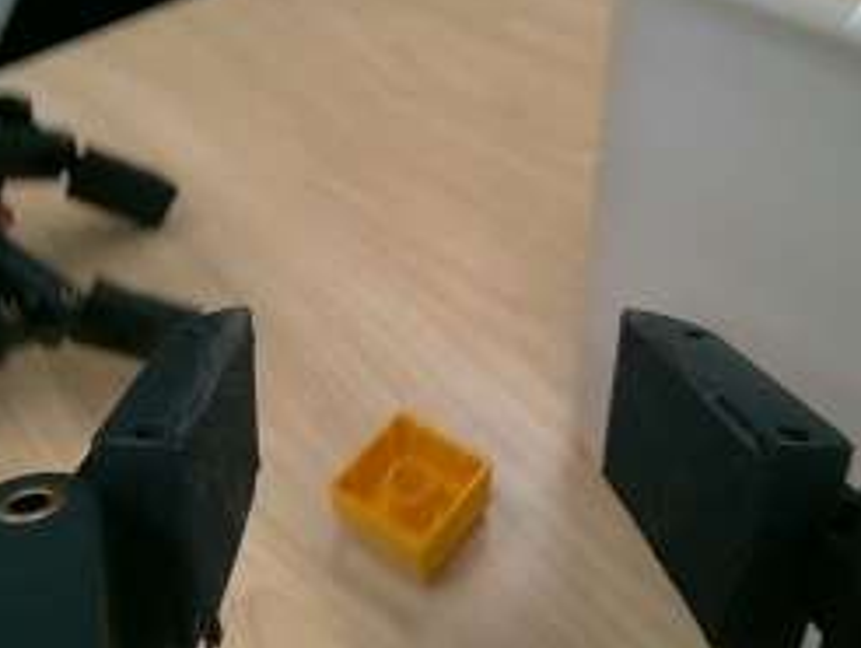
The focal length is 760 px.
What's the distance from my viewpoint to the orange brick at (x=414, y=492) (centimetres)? It's roughly 20.7 centimetres from the lens.
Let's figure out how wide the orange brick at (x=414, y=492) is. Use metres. It's about 0.035 metres across.
